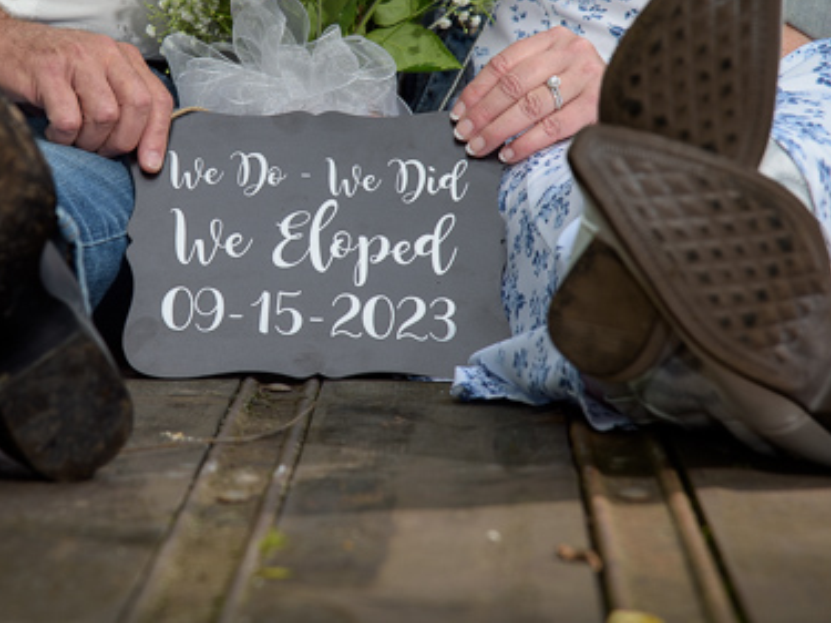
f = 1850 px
Prompt: Tell me if the gray chalkboard sign near (315,247) is nearer to the camera than 50 cm. Reply YES or NO.
Response: NO.

Prompt: Need depth of the bouquet stem wrap near (282,65) from the camera. Give it in centimetres.
Response: Looks like 123 cm.

Prompt: How far away from the viewer does the worn leather boot near (685,103) sit (centimetres)?
Response: Close to 90 cm.

Prompt: Taking 91 cm as the threshold, is pixel (238,114) beyond it from the camera? Reply YES or NO.
Response: YES.

